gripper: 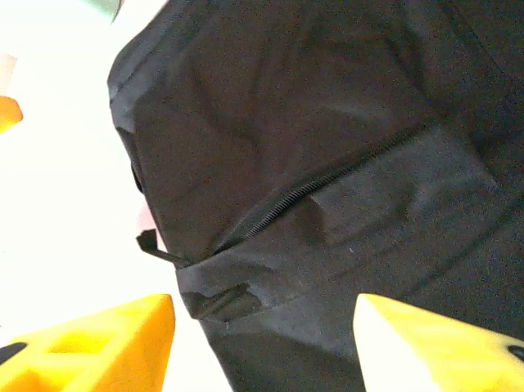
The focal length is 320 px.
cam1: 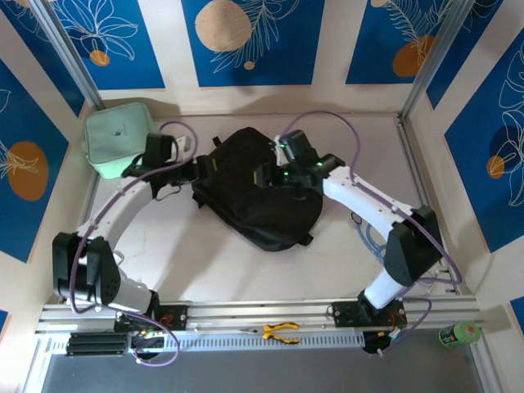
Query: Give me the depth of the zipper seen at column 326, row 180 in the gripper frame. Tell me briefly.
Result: The depth is 176 millimeters.
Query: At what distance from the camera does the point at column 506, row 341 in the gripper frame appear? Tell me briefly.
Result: 65 millimeters from the camera.
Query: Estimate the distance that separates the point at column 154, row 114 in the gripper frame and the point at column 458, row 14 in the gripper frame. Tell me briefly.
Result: ~196 millimeters
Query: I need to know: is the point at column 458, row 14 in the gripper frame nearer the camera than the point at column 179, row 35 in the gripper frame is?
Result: yep
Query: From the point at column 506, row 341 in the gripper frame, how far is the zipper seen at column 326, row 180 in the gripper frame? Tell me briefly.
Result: Close to 118 millimeters.
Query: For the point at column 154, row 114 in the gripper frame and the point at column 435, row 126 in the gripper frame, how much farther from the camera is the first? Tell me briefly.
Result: Just about 89 millimeters.
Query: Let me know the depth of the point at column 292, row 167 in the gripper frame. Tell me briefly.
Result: Roughly 187 millimeters.
